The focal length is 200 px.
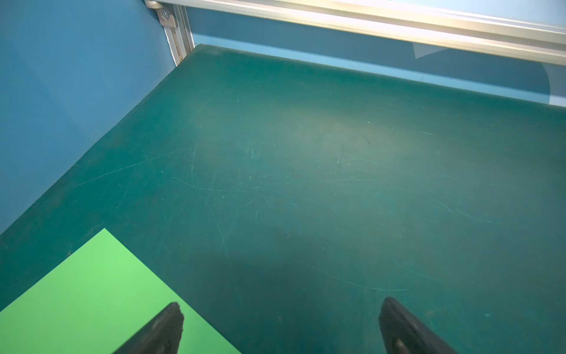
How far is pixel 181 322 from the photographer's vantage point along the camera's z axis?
92mm

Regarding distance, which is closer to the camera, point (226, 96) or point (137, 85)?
point (226, 96)

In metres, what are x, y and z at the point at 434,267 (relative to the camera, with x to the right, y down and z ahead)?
(0.126, 0.064, 0.163)

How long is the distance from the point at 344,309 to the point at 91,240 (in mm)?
201

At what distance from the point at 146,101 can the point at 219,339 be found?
26.8 cm

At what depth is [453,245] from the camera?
0.174 m

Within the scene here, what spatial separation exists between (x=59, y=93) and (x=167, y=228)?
0.201 metres

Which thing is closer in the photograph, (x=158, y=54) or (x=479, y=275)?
(x=479, y=275)

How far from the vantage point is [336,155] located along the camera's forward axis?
0.222 metres

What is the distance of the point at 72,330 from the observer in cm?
12.6

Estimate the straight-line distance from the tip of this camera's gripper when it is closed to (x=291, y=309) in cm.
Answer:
5.7

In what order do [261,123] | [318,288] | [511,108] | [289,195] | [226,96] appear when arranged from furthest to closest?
[511,108] → [226,96] → [261,123] → [289,195] → [318,288]

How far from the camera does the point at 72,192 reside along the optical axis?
0.179 m

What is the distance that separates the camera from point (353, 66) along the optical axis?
34.6 centimetres

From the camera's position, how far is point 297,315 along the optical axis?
13.8 centimetres

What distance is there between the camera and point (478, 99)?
303mm

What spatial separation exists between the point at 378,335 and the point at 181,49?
45.8 centimetres

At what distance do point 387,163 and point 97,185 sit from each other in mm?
292

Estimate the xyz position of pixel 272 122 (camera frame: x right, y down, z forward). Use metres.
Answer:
(-0.011, -0.070, 0.246)

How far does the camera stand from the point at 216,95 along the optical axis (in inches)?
10.59

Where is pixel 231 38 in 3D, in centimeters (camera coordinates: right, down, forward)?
(-8.9, -24.1, 35.2)

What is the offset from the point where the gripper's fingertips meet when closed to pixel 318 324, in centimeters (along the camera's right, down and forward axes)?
(2.7, 4.0, 4.3)

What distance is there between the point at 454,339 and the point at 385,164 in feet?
0.480

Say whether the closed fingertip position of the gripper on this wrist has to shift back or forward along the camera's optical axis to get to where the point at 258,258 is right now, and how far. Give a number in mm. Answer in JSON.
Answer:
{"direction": "forward", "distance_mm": 64}

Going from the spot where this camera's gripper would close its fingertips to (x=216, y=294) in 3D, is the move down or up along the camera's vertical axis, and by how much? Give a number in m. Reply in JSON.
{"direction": "down", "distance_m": 0.024}

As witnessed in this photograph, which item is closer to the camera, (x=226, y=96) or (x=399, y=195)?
(x=399, y=195)

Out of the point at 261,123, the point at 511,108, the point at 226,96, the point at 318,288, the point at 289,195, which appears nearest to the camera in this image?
the point at 318,288
